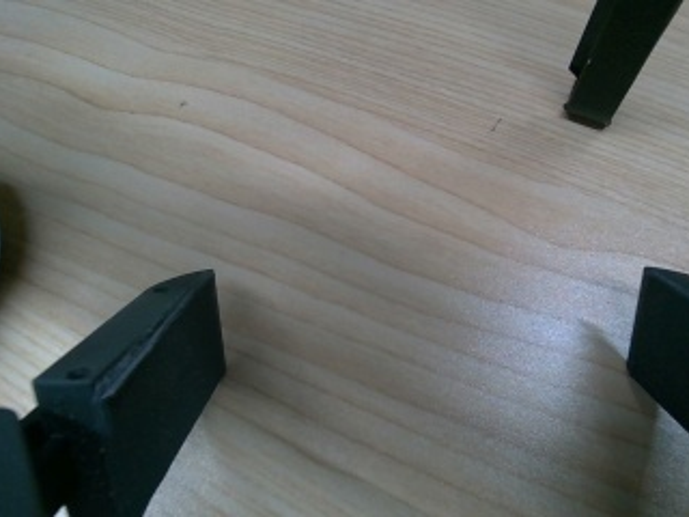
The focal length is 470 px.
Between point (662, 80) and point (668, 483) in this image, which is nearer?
point (668, 483)

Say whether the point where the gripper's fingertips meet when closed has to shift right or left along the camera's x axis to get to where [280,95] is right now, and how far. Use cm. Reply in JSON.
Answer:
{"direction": "left", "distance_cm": 3.2}

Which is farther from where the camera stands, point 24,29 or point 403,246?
point 24,29

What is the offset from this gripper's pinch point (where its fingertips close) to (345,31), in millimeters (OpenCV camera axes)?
(-18, -61, 1)

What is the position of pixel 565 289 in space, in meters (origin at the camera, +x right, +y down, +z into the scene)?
(0.038, 0.005, 0.078)

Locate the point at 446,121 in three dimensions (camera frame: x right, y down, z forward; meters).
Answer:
(0.022, -0.029, 0.097)

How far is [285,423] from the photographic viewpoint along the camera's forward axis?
0.236 feet

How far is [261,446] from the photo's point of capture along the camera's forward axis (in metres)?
0.071

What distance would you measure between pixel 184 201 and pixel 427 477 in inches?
2.56

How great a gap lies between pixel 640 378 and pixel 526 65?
72 mm

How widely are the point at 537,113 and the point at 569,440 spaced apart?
2.57 inches

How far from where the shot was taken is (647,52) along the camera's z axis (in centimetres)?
7.5

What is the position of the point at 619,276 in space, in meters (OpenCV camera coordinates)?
(0.048, 0.003, 0.078)

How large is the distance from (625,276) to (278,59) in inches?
3.39

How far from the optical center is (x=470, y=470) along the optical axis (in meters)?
0.067

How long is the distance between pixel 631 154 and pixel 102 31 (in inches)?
4.81

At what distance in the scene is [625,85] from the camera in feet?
0.268

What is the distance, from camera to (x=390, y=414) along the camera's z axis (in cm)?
7.1

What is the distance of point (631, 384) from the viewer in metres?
0.069

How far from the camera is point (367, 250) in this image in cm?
8.4

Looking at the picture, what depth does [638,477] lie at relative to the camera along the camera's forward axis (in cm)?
6.4

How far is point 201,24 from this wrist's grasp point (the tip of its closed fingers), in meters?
0.082

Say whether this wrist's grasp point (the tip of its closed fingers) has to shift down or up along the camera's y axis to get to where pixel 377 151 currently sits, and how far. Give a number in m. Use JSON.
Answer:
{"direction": "up", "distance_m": 0.028}

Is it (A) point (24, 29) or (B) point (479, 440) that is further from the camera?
(A) point (24, 29)
